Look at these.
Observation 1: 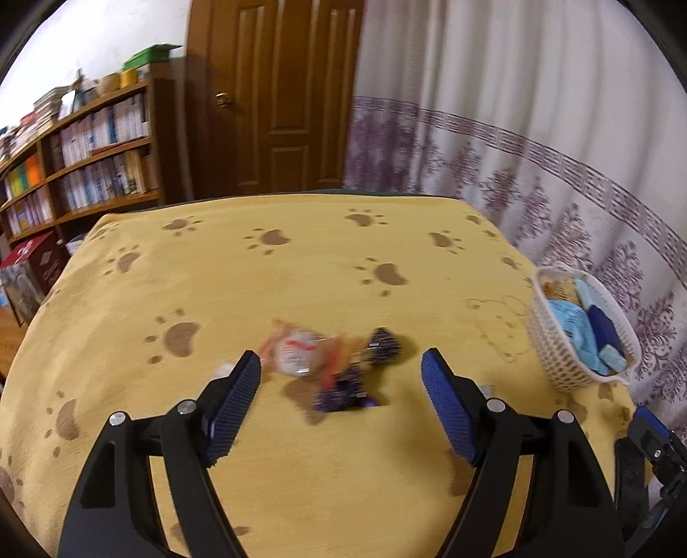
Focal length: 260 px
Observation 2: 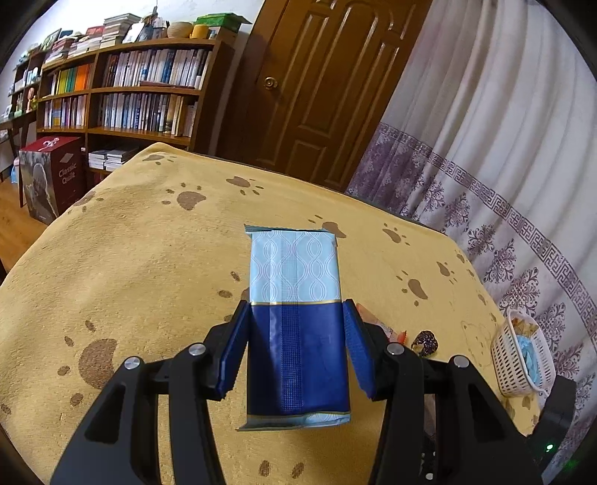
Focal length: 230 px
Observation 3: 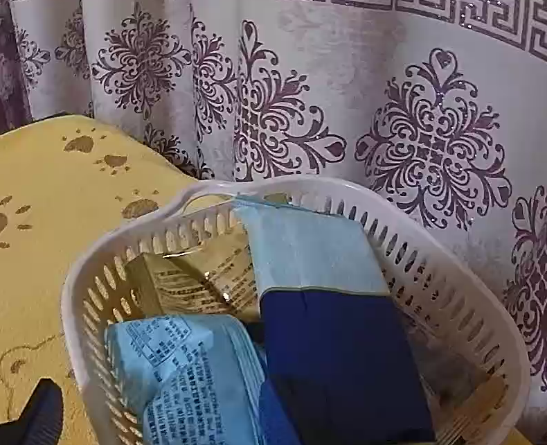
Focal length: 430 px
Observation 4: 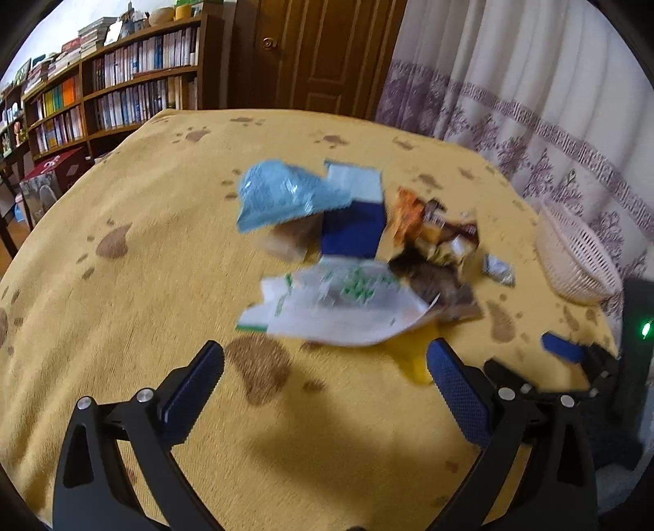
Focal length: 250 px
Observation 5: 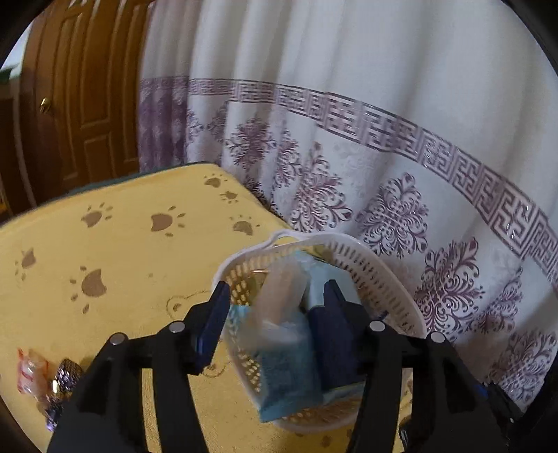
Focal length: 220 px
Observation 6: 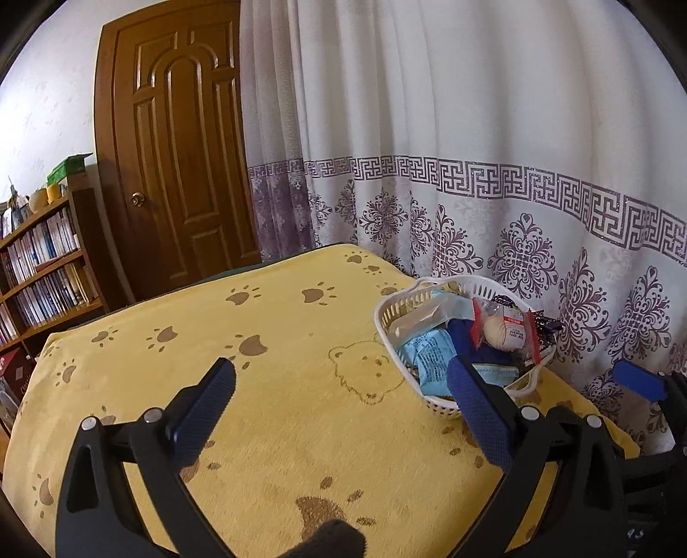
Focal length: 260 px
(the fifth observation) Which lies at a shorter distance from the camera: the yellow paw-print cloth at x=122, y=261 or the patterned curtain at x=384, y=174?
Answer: yellow paw-print cloth
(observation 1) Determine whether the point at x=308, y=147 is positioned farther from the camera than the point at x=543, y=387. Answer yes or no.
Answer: yes
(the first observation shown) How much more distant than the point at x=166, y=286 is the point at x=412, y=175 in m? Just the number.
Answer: 0.595
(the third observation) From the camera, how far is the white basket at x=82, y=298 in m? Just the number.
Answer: 0.153
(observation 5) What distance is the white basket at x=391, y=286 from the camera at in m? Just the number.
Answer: 0.188
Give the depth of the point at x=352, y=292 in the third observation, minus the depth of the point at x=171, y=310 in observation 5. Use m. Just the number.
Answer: -0.038
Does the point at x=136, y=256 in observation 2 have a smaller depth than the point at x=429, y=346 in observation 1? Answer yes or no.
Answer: yes
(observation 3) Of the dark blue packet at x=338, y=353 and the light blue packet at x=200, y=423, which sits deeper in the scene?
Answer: dark blue packet
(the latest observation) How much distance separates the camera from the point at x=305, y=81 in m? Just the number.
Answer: 0.564
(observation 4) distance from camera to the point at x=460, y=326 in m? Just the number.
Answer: 0.180
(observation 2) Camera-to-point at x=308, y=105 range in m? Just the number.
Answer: 1.061
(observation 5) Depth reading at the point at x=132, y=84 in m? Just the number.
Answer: 0.717
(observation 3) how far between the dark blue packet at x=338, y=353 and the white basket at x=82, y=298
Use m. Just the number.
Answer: 0.100
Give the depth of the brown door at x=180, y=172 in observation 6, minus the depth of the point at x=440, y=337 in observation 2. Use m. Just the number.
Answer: 0.766
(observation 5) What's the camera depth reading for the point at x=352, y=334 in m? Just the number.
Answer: 0.075
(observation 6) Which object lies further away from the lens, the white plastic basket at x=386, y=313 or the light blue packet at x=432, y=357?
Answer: white plastic basket
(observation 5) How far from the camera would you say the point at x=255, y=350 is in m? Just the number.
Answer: 0.118
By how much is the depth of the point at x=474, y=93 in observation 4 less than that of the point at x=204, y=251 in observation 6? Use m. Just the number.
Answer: 0.712
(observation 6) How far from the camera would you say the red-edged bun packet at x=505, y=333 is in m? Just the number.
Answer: 0.179
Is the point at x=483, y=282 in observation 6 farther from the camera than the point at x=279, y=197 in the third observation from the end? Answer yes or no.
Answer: yes
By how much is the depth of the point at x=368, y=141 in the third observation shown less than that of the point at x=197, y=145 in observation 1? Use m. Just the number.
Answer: 0.731
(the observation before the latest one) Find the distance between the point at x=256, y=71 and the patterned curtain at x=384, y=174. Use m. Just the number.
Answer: 0.311
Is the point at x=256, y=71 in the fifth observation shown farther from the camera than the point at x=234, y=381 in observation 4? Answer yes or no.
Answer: yes
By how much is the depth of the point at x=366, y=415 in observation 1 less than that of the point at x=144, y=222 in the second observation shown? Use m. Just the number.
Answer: 0.034
